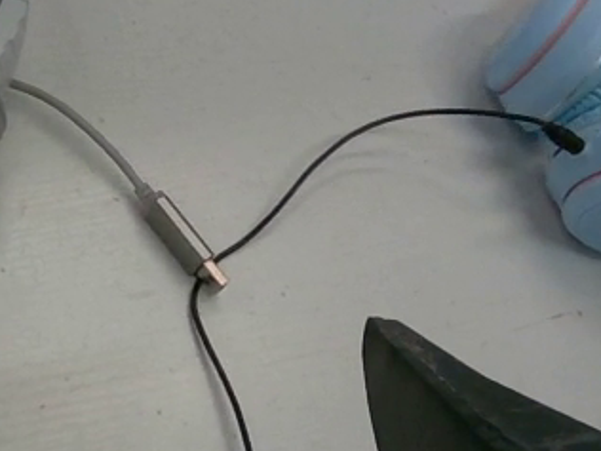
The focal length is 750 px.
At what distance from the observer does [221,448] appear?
0.286m

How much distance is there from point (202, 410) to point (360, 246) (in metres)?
0.108

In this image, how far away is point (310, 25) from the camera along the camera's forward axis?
395 mm

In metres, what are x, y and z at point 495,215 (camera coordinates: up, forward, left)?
(0.004, 0.388, -0.096)

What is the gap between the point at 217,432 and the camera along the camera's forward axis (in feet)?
0.946

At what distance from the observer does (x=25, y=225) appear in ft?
0.960

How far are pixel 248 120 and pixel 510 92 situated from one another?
13.7 centimetres

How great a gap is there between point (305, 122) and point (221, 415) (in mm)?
150

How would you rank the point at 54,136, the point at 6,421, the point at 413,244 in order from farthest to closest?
1. the point at 413,244
2. the point at 54,136
3. the point at 6,421

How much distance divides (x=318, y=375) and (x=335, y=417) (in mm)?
18

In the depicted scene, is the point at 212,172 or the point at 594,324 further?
the point at 594,324

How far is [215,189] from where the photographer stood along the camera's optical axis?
0.333m

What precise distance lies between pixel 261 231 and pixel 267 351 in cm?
5.5

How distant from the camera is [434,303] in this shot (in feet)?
1.154

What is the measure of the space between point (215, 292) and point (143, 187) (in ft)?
0.176

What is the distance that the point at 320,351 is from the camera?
1.049ft

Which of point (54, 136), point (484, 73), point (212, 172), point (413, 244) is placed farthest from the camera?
point (484, 73)

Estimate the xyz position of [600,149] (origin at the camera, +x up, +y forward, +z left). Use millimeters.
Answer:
(34, 358, -133)

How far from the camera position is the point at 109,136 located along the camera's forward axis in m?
0.324

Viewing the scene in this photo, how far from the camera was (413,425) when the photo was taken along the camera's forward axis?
0.116m

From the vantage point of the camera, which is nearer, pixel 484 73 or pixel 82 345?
pixel 82 345

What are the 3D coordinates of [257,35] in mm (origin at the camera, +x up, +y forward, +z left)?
(95, 379, 22)

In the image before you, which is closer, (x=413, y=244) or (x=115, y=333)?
(x=115, y=333)
